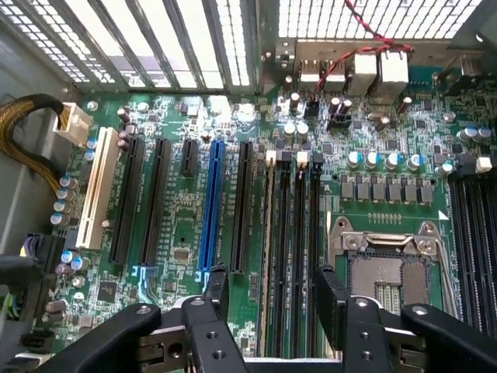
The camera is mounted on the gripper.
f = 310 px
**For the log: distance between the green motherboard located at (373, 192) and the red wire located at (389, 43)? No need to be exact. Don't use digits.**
Ninety-eight millimetres.

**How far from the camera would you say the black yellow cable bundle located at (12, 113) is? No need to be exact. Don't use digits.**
One hundred sixty-six millimetres.

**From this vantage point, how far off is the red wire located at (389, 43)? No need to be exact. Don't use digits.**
One hundred ninety-nine millimetres.

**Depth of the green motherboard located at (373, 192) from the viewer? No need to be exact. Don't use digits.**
Two hundred two millimetres.

